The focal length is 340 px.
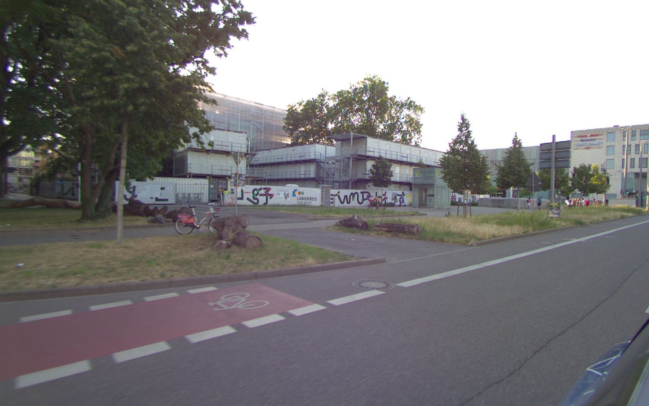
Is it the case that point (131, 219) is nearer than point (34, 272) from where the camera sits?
No

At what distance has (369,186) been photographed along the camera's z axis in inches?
1764

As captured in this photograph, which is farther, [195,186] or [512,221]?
[195,186]

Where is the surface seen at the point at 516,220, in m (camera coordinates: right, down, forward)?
(9.46, 0.82, 17.02)

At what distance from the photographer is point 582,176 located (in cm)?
3860

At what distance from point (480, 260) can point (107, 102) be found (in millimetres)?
9459

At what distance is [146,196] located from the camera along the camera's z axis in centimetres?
3221

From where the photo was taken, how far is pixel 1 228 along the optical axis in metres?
11.6

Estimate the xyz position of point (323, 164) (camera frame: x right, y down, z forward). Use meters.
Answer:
(-0.09, -6.08, 55.96)

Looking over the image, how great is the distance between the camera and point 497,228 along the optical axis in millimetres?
13997

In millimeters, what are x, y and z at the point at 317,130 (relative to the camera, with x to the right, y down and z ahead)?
(-1361, -13251, 65348)

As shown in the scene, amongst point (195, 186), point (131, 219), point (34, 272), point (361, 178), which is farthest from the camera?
point (361, 178)

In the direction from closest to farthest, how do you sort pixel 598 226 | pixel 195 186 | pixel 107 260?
1. pixel 107 260
2. pixel 598 226
3. pixel 195 186

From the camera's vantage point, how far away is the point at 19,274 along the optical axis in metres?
5.88

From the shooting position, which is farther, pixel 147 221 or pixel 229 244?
pixel 147 221

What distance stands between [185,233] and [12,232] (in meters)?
5.20

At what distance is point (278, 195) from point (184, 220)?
2355cm

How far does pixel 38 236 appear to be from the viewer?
34.6 ft

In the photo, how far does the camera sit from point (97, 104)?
27.5 feet

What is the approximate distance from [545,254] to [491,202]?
137 feet

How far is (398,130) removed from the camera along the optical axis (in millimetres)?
60655

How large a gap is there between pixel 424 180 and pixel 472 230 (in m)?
24.7

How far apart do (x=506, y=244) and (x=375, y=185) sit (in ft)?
112
